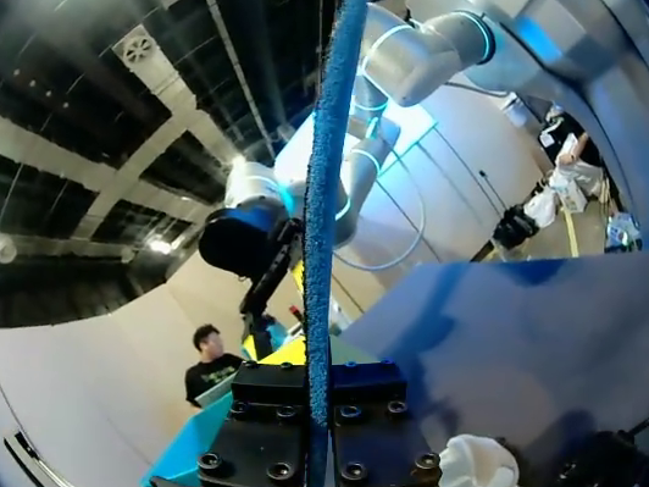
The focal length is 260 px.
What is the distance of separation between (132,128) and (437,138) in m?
4.16

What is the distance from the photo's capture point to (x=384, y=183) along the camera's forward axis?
6.939 feet

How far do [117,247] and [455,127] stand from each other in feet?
21.74

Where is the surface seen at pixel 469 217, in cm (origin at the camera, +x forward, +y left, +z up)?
(209.2, -132.3, 22.8)

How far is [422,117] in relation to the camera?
137.7 centimetres

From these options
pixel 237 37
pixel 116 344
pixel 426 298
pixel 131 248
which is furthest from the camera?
pixel 131 248

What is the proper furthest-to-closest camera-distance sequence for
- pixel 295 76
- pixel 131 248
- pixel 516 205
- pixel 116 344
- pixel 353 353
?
pixel 131 248, pixel 295 76, pixel 516 205, pixel 116 344, pixel 353 353

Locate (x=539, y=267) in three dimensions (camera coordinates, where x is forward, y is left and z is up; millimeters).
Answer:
(364, -411, -49)

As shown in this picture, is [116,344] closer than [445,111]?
Yes

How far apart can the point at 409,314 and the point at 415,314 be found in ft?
0.11

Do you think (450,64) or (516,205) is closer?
(450,64)

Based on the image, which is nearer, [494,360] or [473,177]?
[494,360]

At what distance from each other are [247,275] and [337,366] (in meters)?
0.23

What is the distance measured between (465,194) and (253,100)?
4221 millimetres

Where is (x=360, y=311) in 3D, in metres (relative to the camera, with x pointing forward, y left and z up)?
(2.152, -0.310, -0.587)

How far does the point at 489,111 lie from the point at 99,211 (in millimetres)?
6002

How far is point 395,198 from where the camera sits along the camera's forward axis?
211.4cm

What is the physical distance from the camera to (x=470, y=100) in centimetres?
205.5

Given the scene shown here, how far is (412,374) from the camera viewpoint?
16.91 inches

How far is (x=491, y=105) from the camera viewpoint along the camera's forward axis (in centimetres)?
202.8

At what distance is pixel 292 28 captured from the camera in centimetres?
341.9

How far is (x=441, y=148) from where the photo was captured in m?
2.13

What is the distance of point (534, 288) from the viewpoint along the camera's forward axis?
1.108 ft
